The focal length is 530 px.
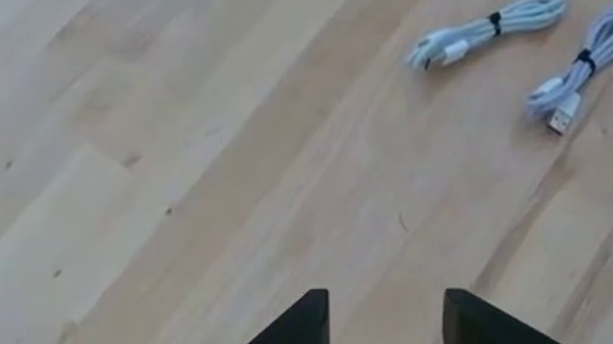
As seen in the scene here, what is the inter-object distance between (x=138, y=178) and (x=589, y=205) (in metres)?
0.29

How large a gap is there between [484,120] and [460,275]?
0.10 meters

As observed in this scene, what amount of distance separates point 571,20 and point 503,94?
0.241ft

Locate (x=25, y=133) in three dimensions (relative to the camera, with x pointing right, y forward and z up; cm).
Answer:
(-21.0, 40.5, 2.8)

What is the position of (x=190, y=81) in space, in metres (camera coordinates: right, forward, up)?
(-0.084, 0.394, 0.065)

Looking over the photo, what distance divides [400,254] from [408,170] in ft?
0.18

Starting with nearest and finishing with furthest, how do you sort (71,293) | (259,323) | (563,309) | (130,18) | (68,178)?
(563,309) < (259,323) < (71,293) < (68,178) < (130,18)

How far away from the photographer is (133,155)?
0.38 meters

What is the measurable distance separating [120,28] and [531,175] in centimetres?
32.7

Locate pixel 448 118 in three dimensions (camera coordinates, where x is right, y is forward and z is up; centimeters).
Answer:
(9.3, 34.1, 3.4)

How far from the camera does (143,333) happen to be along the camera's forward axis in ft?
1.06

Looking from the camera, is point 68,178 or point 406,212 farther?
point 68,178

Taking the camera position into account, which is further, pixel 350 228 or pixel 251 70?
pixel 251 70

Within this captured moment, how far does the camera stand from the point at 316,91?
0.37 m

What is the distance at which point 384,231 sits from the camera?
0.32 metres

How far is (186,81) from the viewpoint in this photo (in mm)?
395

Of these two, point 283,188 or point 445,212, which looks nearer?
point 445,212

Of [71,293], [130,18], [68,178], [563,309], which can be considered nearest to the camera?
[563,309]

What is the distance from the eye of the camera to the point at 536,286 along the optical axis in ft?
0.94

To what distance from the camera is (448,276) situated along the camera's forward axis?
29.9 centimetres

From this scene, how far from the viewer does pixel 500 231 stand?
0.995 ft

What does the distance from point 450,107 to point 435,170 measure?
4.6cm

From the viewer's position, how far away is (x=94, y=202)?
0.37m
